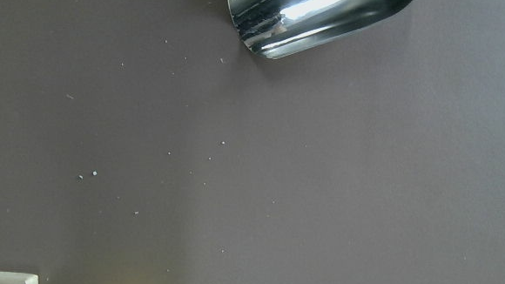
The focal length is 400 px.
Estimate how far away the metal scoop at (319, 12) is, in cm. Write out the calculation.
Physical size ~ 12.0 cm
Endpoints: (231, 12), (396, 12)
Apparent size = 396 - 231 = 165 px
Depth = focal length * physical size / apparent size = 400 * 12.0 / 165 = 29.1 cm
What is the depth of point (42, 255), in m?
0.32
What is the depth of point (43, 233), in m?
0.32
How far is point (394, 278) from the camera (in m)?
0.34
